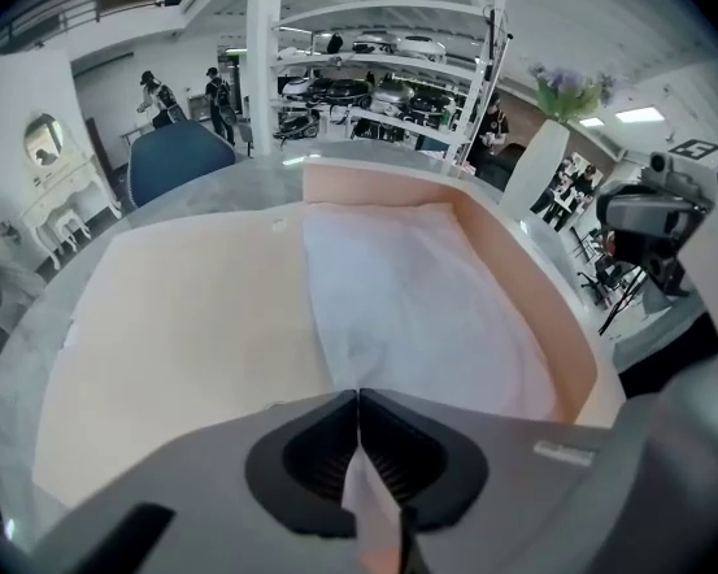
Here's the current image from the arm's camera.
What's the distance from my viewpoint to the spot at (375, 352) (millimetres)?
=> 127
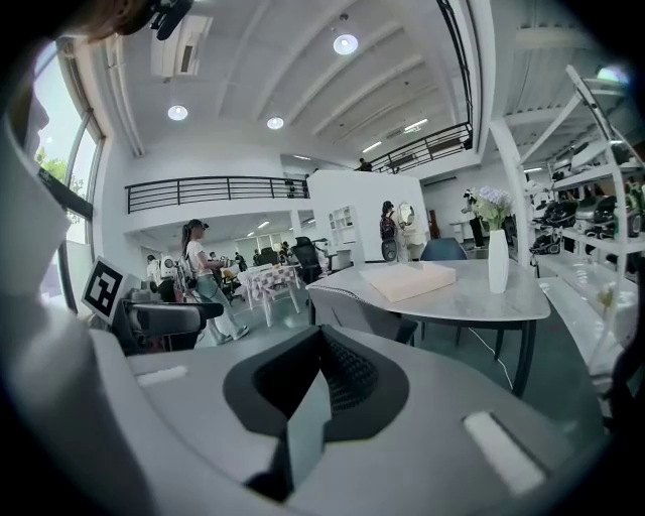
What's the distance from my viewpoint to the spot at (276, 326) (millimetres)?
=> 1944
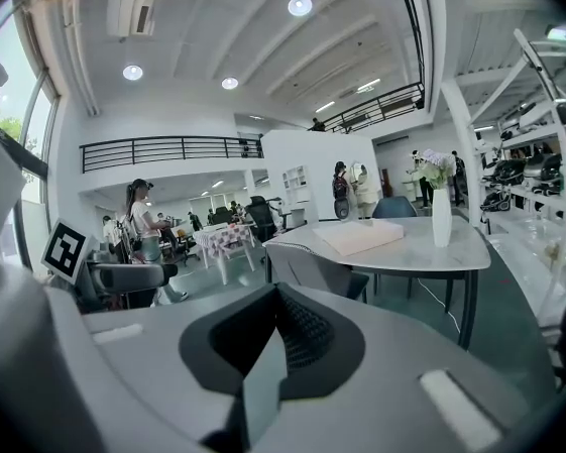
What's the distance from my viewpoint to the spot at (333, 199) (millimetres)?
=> 4240
